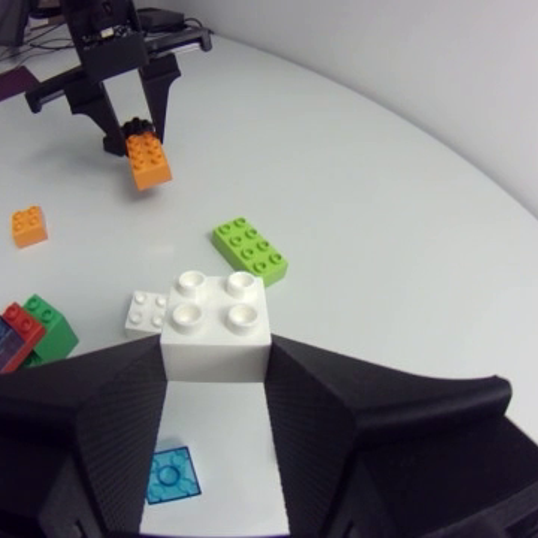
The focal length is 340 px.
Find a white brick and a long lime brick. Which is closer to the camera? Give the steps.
White brick: at (214, 338), depth ≈ 9.4 cm
Long lime brick: at (248, 251), depth ≈ 27.2 cm
Compare the depths: 9.4 < 27.2
Closer: white brick
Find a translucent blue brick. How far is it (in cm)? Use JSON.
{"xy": [175, 484], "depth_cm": 15.6}
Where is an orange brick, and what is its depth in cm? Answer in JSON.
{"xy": [145, 151], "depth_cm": 29.7}
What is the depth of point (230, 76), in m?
0.593
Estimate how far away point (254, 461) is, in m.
0.184
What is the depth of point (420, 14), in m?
0.410
